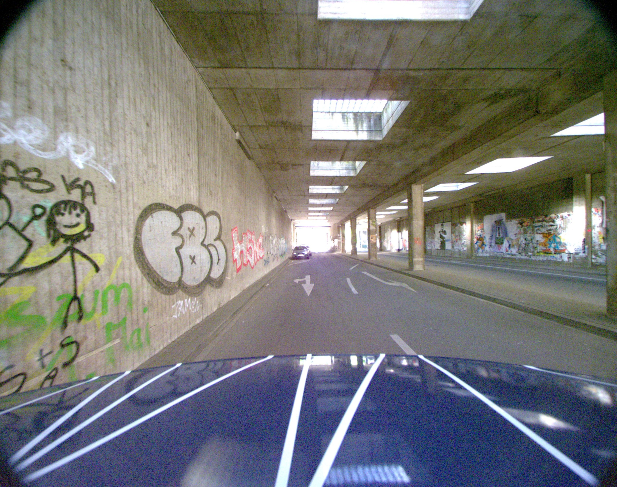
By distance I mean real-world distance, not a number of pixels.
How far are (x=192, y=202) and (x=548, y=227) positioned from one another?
1734cm

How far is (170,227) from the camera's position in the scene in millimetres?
3365

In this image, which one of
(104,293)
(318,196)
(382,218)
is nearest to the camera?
(104,293)

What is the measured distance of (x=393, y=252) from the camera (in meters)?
32.5

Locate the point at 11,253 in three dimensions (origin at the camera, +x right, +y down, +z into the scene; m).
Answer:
(-2.16, 0.05, 1.57)

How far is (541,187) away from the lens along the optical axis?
12.2 meters

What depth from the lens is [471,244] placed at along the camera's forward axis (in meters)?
17.4

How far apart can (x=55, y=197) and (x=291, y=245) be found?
2569 cm

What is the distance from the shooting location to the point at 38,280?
1735 mm

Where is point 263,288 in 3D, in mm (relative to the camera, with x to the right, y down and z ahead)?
(-1749, 1596, 8132)

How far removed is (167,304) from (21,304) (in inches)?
67.6

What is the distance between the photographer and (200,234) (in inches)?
170

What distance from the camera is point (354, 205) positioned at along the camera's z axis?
18483mm

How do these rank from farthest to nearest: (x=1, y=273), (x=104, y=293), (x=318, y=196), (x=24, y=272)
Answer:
1. (x=318, y=196)
2. (x=104, y=293)
3. (x=24, y=272)
4. (x=1, y=273)

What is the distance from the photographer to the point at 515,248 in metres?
13.9

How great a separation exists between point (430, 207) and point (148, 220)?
2375cm

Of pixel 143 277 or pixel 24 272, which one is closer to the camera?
pixel 24 272

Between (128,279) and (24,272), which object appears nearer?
(24,272)

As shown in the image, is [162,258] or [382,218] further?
[382,218]

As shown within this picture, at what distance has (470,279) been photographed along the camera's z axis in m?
8.90

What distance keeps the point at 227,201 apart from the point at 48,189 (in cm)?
416

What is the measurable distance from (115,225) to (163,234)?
2.55 ft

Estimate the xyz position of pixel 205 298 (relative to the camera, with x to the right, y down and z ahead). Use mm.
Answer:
(-2157, 1081, 4469)
